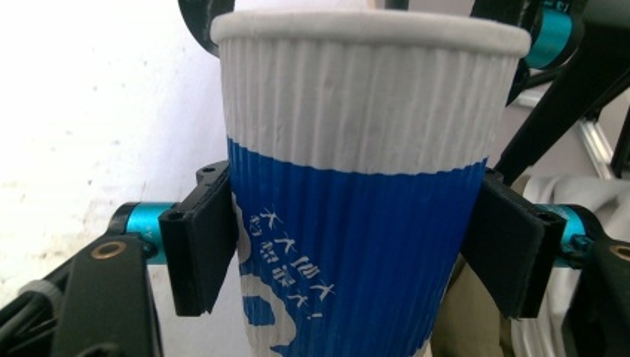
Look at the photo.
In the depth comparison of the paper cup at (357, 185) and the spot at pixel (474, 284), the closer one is the paper cup at (357, 185).
